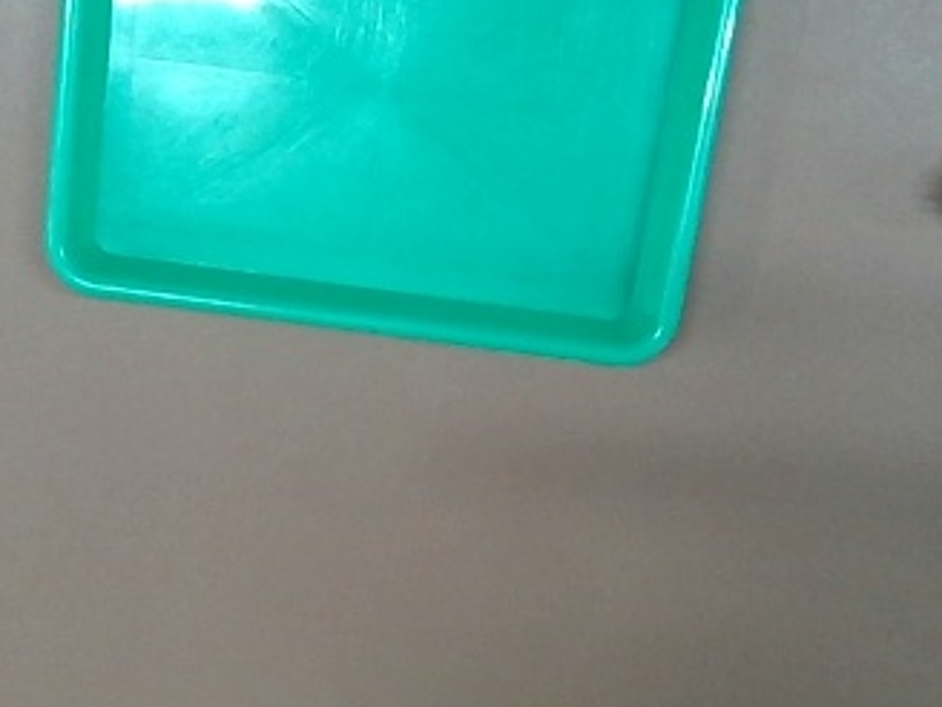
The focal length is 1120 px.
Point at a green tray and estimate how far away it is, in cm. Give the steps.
Pixel: (389, 79)
Endpoints: (63, 34), (716, 118)
Size in the image = √((716 − 63)² + (118 − 34)²) = 658 px
Physical size ≈ 33.3 cm
Distance from the camera = focal length × physical size ÷ size in the image = 1120 × 33.3 ÷ 658 = 56.7 cm
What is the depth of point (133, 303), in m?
0.62
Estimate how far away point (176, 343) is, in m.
0.62
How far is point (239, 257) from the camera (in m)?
0.61
